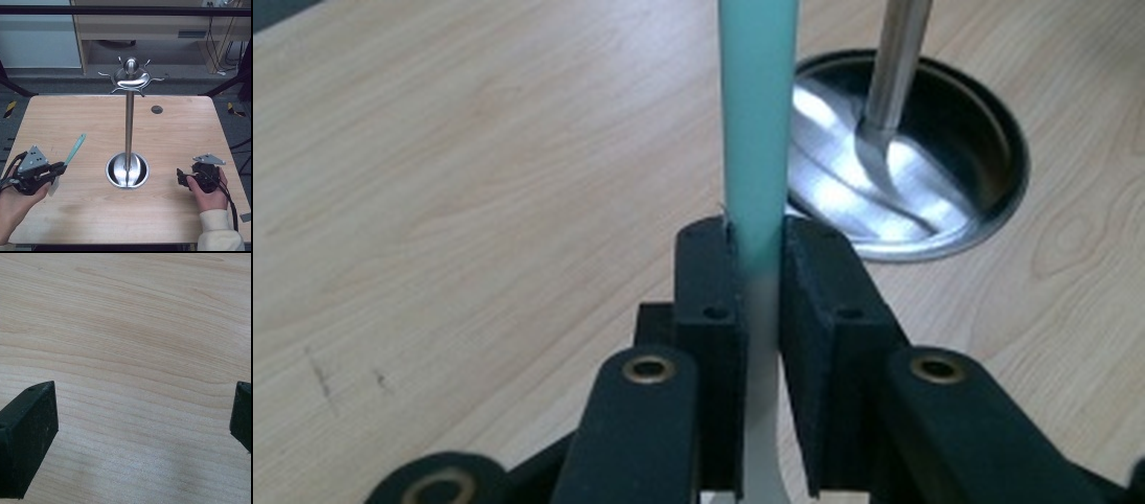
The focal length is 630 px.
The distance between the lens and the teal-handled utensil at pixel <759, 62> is eighty-two millimetres.
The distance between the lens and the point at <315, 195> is three hundred thirty-eight millimetres.
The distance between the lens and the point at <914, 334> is two hundred sixty-nine millimetres.
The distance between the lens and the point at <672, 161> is three hundred thirty-three millimetres.
